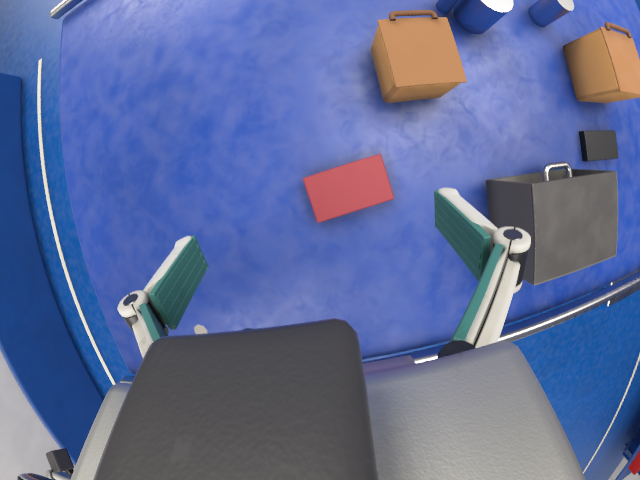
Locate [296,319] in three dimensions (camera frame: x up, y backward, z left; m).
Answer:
(-0.135, -0.492, 0.040)

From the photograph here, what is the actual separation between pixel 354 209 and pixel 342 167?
64 millimetres

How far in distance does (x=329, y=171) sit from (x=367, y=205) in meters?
0.074

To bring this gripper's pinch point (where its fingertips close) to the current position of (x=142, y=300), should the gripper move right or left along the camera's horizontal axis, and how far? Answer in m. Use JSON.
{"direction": "left", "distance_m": 0.078}

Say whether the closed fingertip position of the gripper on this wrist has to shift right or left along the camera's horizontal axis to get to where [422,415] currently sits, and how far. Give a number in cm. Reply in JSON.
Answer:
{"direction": "right", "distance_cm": 2.0}

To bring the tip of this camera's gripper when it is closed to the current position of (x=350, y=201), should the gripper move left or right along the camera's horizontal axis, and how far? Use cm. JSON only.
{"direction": "right", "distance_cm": 4.8}

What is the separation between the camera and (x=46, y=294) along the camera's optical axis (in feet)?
4.561

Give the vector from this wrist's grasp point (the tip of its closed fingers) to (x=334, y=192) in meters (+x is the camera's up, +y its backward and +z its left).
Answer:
(0.063, -0.254, -0.024)

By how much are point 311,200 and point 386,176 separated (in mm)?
115

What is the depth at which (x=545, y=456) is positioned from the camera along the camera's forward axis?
0.088 ft

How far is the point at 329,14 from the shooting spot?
1.251ft

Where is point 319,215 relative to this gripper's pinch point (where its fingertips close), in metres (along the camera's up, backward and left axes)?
(0.030, -0.262, -0.003)

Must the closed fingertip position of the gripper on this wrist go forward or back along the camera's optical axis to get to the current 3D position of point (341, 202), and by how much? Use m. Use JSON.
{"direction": "forward", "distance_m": 0.256}

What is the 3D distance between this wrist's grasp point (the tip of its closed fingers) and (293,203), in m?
0.284

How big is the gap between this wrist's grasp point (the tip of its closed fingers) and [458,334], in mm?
112

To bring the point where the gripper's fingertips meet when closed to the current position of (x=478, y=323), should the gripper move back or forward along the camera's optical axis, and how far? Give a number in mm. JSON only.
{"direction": "back", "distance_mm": 98}

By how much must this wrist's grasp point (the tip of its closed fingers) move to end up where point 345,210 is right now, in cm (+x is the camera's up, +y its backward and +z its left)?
(3.7, -25.9, -4.1)

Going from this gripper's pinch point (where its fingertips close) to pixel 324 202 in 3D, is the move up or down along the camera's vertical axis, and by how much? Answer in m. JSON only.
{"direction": "up", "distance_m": 0.049}

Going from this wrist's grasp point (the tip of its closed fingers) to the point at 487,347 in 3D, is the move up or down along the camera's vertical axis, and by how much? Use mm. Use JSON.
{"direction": "down", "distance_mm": 27}

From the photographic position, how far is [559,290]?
46.4 centimetres
